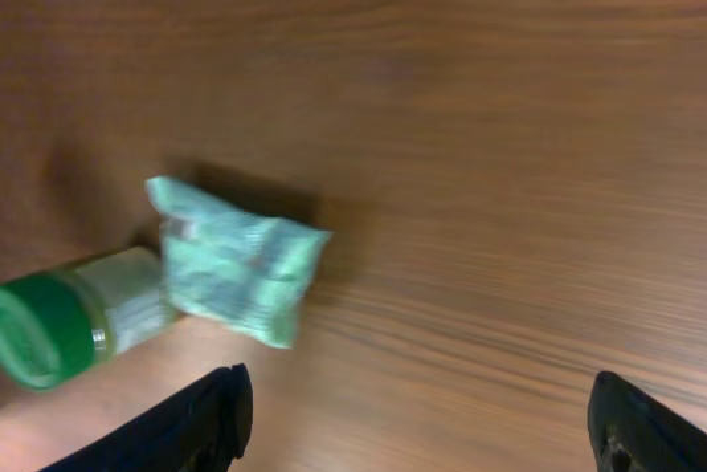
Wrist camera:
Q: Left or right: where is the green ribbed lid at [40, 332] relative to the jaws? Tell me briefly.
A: Left, that's it.
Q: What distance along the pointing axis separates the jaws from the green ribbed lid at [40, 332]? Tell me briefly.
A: 4.6 in from the fingertips.
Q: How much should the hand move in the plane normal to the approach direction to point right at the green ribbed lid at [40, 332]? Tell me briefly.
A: The gripper should go 7.9 in left and 2.8 in down.
